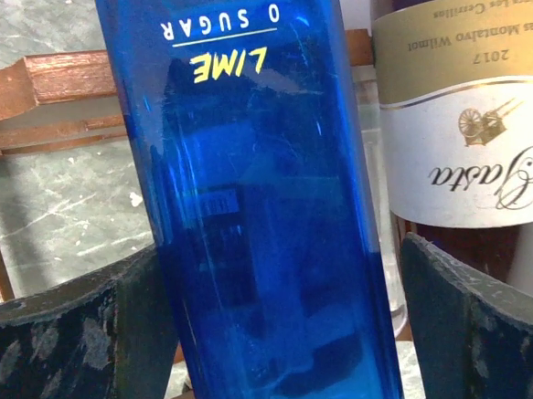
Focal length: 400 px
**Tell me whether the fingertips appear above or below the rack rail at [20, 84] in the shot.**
In the shot, the fingertips are below the rack rail at [20, 84].

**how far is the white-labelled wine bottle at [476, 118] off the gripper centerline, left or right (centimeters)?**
6.1 centimeters right, approximately.

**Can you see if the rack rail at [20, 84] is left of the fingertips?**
Yes

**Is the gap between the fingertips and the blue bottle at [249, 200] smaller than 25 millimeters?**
No

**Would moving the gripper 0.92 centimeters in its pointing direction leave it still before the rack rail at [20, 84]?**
Yes

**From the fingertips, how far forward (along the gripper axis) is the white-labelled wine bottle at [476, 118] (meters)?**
Something like 0.023 meters.

